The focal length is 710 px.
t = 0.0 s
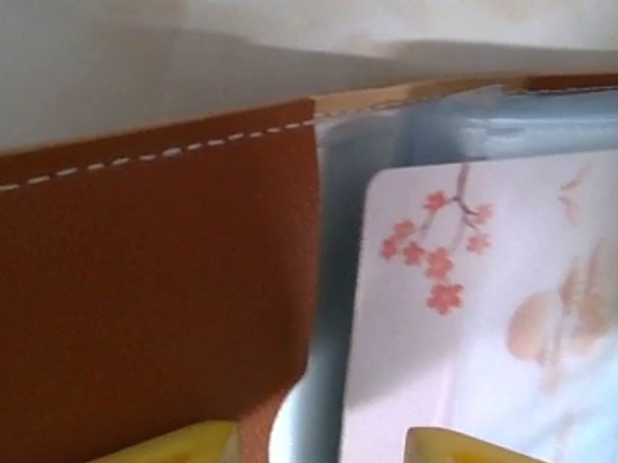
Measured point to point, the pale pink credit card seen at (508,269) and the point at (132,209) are 57mm apart.
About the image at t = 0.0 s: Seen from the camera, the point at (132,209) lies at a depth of 78mm.
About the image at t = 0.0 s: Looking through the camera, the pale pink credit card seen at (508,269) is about 106mm away.
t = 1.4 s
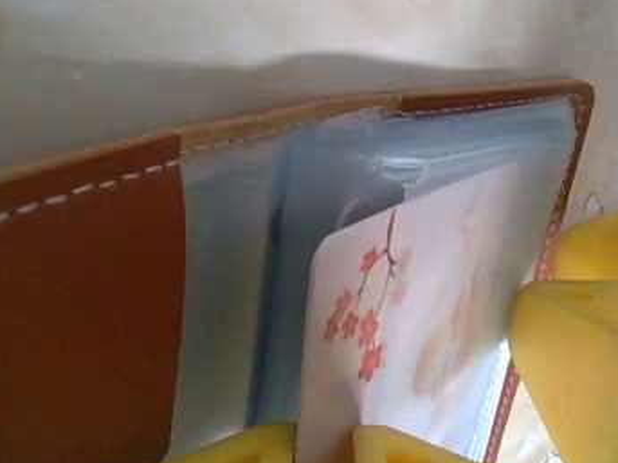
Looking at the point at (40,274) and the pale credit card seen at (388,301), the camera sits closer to the point at (40,274).
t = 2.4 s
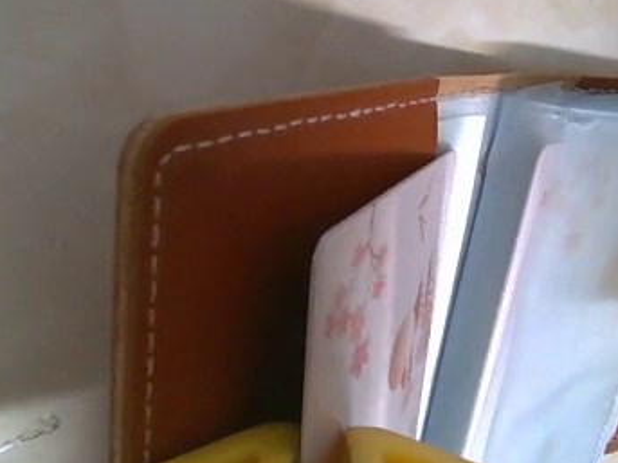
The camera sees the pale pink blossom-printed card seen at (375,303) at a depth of 95mm.
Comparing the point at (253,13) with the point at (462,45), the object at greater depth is the point at (462,45).
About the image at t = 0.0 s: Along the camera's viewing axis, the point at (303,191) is 90mm out.
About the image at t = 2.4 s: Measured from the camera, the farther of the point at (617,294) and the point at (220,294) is the point at (617,294).
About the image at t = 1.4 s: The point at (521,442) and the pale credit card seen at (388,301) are 128mm apart.
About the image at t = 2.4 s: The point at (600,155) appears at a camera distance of 124mm.
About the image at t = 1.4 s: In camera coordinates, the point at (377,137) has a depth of 92mm.
